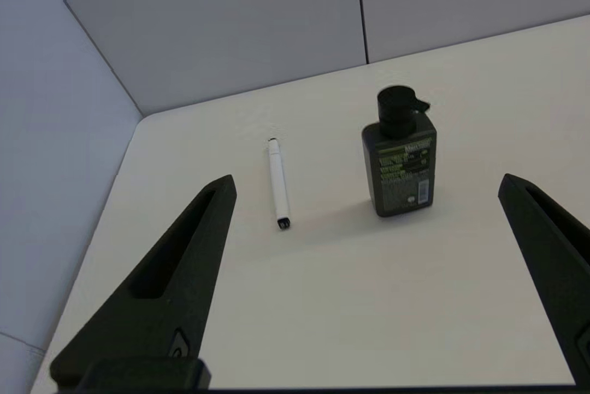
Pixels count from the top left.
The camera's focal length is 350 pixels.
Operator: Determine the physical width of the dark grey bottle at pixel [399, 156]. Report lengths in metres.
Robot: Roughly 0.066 m.
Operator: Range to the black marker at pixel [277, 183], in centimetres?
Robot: Close to 43.1 cm.
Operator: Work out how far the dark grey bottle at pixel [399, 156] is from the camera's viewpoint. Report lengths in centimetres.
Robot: That's 31.9 cm.
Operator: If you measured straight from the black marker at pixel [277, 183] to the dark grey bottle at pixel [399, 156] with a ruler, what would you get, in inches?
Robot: That's roughly 6.9 in.
